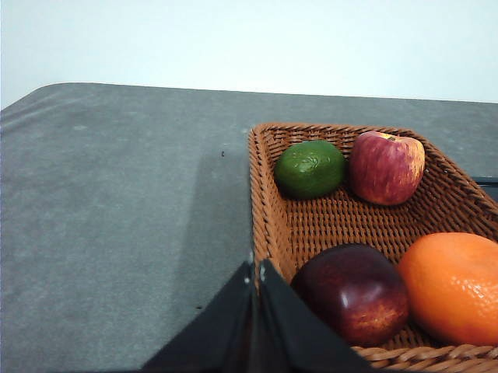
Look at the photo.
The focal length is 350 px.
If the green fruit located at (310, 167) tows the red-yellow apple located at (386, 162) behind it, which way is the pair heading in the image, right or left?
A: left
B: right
A
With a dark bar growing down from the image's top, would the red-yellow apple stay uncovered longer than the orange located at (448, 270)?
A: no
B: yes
A
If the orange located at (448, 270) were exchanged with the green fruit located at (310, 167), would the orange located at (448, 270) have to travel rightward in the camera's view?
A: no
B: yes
A
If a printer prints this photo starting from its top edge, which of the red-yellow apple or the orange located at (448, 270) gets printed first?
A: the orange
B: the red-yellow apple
B
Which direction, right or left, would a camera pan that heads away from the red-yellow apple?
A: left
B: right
A
